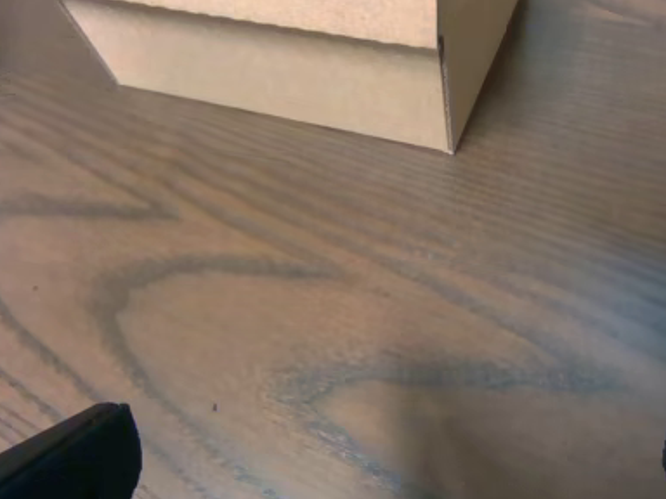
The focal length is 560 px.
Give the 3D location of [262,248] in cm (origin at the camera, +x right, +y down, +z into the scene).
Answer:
(-2.8, 0.0, 23.9)

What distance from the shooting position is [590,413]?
0.575 feet

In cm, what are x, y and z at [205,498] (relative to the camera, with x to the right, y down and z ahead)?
(-4.1, 8.2, 19.2)

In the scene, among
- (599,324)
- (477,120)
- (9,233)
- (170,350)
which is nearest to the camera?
(599,324)

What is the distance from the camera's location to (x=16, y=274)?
263mm

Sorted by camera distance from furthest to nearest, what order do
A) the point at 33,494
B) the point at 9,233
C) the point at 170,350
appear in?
the point at 9,233 → the point at 170,350 → the point at 33,494

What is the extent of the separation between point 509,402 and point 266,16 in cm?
16.0

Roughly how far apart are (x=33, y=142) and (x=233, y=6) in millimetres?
159

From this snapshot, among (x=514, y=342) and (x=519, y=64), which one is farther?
(x=519, y=64)

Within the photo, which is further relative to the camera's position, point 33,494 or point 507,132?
point 507,132

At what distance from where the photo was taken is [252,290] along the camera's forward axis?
230 millimetres

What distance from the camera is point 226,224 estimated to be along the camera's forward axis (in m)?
0.25

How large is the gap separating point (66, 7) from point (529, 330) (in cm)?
25.2

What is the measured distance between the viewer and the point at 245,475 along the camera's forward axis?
0.632ft

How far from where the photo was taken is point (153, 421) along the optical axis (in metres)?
0.21

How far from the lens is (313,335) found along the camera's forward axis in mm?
213

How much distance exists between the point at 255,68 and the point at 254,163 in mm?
43

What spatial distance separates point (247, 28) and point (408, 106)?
0.07 m

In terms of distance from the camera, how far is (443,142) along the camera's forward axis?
23.8 cm

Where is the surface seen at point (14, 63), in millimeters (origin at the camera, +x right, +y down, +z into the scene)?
(-186, -110, 350)

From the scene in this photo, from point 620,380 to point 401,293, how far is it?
0.08 metres

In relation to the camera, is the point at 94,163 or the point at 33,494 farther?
the point at 94,163

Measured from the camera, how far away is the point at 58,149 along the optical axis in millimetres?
300
